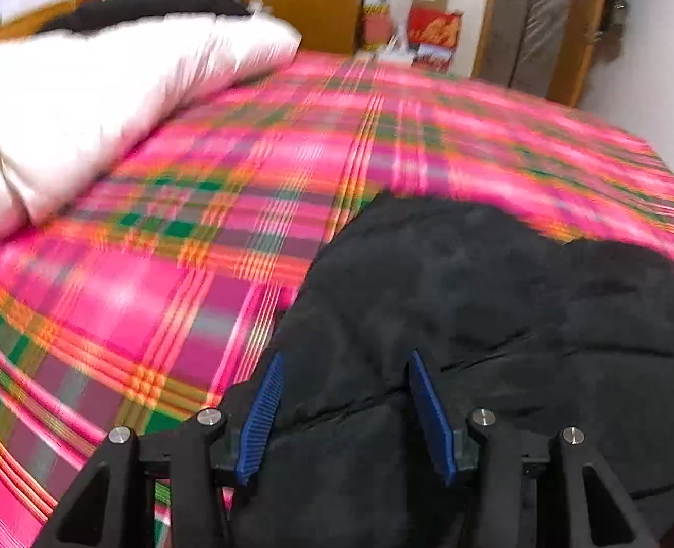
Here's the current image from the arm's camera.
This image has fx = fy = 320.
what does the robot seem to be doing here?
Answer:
it seems to be handling a dark piece of fabric or clothing, maybe to fold it or tidy it up.
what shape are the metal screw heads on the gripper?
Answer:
they're round.
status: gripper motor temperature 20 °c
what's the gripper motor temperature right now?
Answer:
the gripper motor is at 20 °c.
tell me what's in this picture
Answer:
a gripper with two blue-padded fingers is over a black piece of fabric on a pink plaid bed, with puffy white bedding on the left and some household stuff in the background.
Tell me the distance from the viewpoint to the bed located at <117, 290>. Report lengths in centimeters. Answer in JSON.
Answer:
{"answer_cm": 22.6}
